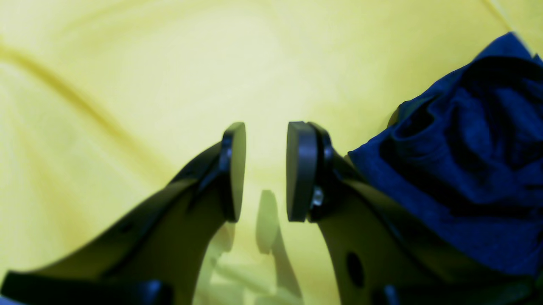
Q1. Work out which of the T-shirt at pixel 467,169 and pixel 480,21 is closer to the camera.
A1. The T-shirt at pixel 467,169.

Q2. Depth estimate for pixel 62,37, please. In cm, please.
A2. 19.9 cm.

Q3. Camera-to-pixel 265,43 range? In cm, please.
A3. 22.1 cm.

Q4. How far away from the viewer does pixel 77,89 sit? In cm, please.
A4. 18.8 cm.

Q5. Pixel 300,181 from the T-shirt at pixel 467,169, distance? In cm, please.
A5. 17.6 cm.

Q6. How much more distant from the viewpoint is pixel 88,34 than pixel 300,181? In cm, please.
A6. 11.1 cm.

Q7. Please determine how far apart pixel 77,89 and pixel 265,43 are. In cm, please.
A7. 16.6 cm.

